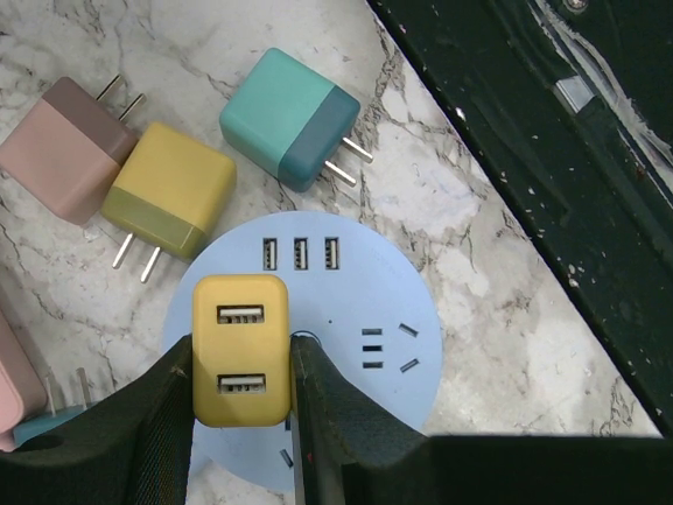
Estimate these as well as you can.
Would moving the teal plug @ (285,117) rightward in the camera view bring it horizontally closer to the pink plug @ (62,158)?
no
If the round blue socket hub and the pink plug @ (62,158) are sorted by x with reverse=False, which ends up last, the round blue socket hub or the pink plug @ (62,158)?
the round blue socket hub
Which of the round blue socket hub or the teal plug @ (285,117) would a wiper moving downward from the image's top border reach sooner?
the teal plug
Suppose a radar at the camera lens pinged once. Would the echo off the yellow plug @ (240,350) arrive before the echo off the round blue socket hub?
yes
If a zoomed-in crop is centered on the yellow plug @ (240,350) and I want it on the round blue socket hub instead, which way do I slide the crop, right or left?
right
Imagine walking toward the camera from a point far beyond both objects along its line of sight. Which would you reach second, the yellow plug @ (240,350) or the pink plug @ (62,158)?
the yellow plug
